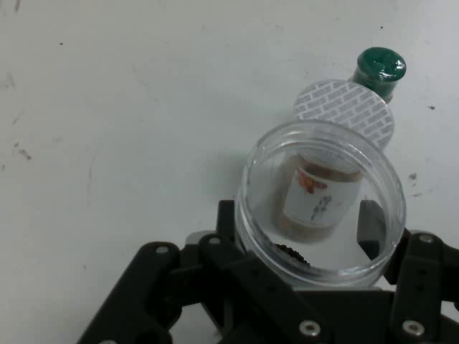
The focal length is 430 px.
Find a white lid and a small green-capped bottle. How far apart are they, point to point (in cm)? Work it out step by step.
White lid: at (344, 107), depth ~ 27.2 cm
Small green-capped bottle: at (380, 66), depth ~ 32.1 cm
Offset across the image ~ 5.4 cm
Depth offset = 32.1 - 27.2 = 4.9 cm
Straight-line distance = sqrt(offset across the image**2 + depth offset**2) = sqrt(5.4**2 + 4.9**2) = 7.3 cm
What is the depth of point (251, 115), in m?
0.423
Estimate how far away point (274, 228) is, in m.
0.352
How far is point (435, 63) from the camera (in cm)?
48.4
